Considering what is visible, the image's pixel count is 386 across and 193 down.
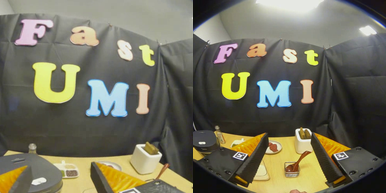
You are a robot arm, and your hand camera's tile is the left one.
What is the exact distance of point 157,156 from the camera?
0.658 metres

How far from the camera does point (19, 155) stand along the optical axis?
1.392 feet

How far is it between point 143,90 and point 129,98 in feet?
0.634

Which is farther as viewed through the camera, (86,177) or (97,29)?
(97,29)

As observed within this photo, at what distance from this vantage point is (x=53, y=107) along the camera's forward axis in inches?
35.04

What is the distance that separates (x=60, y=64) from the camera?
3.034 ft

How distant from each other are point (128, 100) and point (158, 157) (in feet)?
2.060

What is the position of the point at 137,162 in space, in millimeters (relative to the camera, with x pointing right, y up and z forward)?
(336, -511, 748)

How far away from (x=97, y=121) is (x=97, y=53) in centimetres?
66.6

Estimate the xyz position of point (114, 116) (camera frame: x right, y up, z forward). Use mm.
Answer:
(161, -197, 1075)

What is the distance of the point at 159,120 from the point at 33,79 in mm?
1322

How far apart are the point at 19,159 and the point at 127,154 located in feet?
3.407

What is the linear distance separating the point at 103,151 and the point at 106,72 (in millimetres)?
791

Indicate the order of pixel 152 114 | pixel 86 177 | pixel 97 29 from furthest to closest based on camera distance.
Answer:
pixel 152 114, pixel 97 29, pixel 86 177

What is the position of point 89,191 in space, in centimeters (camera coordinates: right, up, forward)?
(1.1, -55.3, 47.7)

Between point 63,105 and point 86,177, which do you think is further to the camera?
point 63,105

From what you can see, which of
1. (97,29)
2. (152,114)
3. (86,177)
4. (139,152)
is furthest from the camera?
(152,114)

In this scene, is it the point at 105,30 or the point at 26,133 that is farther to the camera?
the point at 105,30

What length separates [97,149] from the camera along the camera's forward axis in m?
1.012

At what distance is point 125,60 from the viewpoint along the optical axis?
1.145m

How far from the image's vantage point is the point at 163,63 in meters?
1.304

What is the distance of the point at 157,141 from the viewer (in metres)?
1.234

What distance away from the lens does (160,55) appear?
51.38 inches
